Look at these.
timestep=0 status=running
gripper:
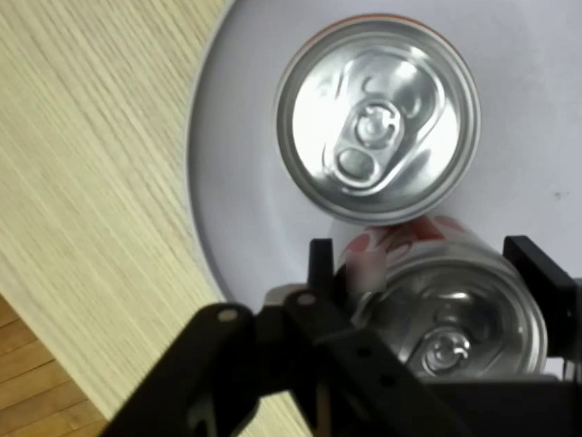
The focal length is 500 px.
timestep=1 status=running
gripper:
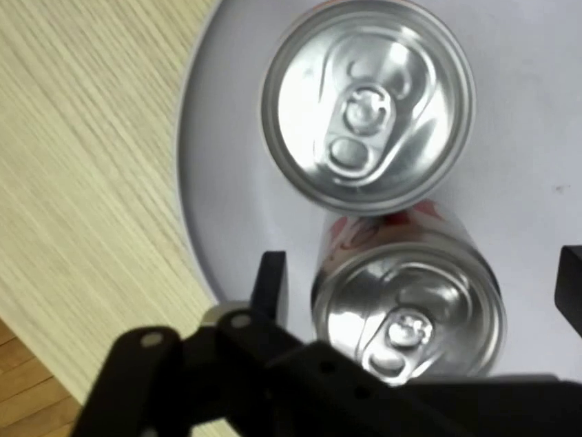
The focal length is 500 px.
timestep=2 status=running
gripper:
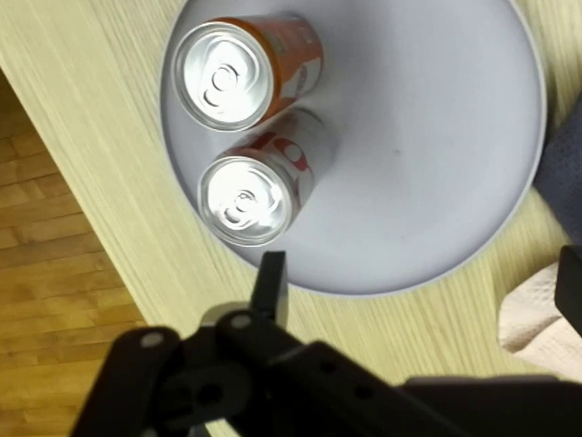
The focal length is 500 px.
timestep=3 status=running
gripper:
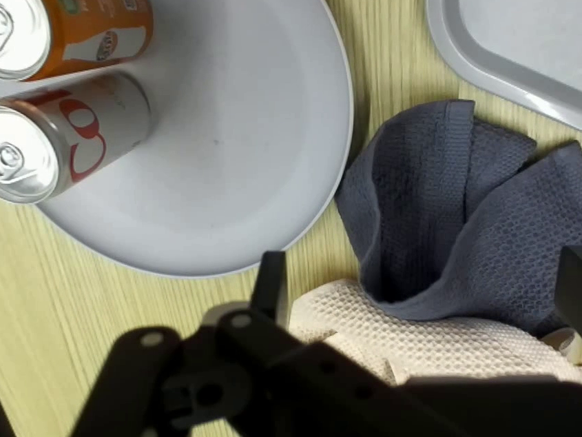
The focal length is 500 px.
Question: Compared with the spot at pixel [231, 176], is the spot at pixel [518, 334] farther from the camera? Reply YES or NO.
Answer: NO

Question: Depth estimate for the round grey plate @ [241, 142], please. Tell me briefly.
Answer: Around 14.0 inches.

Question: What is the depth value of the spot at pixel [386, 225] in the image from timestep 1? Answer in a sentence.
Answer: The spot at pixel [386, 225] in the image from timestep 1 sits about 6.0 inches away.

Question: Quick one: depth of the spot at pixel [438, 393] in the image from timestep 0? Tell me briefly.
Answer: Somewhere near 3.5 inches.

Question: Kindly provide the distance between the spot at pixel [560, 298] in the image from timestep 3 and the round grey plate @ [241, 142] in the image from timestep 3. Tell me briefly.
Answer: It's about 9.7 inches.

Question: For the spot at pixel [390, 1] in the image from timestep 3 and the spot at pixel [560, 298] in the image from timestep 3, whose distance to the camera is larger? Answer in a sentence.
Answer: The spot at pixel [390, 1] in the image from timestep 3, it's more distant.

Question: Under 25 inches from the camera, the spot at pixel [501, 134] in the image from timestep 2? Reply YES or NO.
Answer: YES

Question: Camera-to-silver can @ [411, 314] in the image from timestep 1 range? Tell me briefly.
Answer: It's 5.7 inches away.

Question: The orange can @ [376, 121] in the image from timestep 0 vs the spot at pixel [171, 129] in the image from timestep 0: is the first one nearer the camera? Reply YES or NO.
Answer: YES

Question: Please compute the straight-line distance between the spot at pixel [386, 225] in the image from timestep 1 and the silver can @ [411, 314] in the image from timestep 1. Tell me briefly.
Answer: About 1.1 inches, straight-line.

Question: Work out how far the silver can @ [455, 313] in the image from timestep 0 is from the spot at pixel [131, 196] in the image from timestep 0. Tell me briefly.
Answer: They're about 6.9 inches apart.

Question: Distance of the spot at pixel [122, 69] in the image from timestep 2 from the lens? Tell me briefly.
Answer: Roughly 15.0 inches from the viewpoint.

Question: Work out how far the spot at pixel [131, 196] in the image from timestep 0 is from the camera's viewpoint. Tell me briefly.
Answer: I'd say 10.1 inches.

